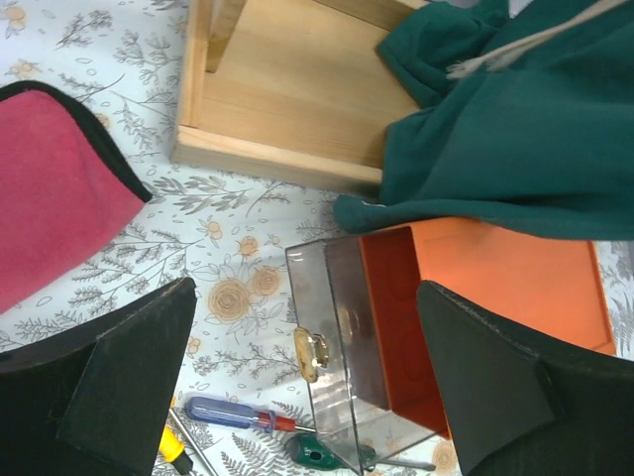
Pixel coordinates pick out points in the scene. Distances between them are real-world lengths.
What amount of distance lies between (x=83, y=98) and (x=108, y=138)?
0.141ft

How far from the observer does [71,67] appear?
335 mm

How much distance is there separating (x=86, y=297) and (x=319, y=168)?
23.2 cm

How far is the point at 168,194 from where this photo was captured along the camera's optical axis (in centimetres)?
35.9

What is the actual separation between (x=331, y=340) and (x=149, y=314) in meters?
0.183

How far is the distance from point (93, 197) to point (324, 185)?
0.218m

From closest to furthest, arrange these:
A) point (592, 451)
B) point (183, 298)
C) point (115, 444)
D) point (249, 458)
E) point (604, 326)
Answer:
point (592, 451), point (115, 444), point (183, 298), point (249, 458), point (604, 326)

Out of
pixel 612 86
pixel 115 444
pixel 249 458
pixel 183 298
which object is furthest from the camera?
pixel 249 458

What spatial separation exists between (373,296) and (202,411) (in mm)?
179

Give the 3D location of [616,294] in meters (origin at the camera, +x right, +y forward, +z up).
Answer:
(0.526, 0.657, -0.090)

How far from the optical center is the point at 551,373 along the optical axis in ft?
0.224

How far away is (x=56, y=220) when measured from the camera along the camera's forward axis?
0.309 meters

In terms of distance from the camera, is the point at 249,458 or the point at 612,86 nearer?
the point at 612,86

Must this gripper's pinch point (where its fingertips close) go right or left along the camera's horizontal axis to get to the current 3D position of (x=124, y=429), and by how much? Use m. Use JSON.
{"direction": "left", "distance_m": 0.044}

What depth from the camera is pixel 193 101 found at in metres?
0.325

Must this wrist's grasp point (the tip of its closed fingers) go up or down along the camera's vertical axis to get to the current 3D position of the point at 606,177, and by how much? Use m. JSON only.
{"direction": "up", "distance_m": 0.059}

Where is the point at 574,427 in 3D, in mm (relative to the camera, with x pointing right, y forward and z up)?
(43, 62, -30)

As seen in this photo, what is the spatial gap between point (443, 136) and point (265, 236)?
210 millimetres

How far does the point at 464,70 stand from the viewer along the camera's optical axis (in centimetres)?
41.2

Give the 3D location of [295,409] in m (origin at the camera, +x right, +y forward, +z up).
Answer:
(-0.014, 0.388, -0.168)

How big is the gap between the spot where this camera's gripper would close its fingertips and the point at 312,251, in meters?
0.125

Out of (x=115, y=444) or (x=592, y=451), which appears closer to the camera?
(x=592, y=451)

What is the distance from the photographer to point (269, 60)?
16.27 inches

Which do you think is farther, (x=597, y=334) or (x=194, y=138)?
(x=597, y=334)

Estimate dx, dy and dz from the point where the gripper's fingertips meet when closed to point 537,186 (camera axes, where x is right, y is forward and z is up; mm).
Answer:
(163, 124, 57)

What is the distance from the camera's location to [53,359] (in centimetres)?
7.2

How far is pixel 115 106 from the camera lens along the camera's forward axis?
347mm
